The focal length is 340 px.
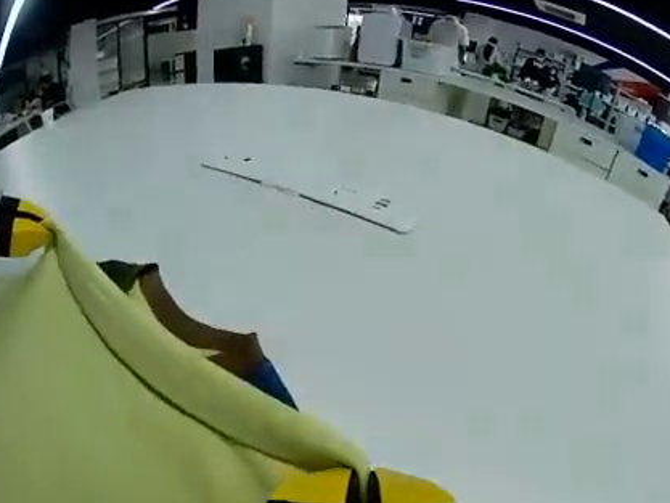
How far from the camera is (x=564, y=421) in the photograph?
0.153 meters

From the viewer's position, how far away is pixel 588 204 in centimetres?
44.7

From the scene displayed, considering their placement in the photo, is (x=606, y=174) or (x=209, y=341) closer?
(x=209, y=341)

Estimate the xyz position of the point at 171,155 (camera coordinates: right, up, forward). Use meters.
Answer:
(-0.249, 0.156, 0.463)

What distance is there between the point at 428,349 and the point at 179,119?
0.706m

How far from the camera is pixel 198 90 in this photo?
1.012 m

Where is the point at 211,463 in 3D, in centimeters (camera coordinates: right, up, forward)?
(-5.7, -9.0, 12.0)

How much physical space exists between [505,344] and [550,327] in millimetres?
53

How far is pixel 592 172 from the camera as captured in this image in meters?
1.508

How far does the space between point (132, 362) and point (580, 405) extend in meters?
0.277

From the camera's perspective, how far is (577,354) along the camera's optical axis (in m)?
0.197

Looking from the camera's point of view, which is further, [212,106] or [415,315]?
[212,106]

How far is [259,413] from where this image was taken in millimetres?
128

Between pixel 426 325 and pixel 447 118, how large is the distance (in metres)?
0.693

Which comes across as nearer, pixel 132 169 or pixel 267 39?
pixel 132 169

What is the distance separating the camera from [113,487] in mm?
102

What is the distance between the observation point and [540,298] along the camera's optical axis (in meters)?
0.246
